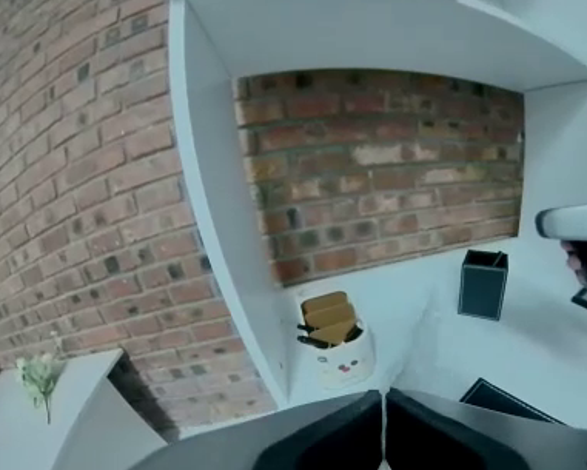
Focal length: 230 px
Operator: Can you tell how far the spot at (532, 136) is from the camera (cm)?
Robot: The spot at (532, 136) sits about 37.5 cm away.
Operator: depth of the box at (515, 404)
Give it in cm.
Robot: Somewhere near 10.4 cm.
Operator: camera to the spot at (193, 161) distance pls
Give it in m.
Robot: Estimated at 0.220 m.
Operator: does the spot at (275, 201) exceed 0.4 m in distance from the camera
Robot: yes
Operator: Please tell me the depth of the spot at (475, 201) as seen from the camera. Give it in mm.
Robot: Approximately 519 mm.
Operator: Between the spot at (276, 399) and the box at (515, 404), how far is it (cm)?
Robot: 29.7 cm or so.
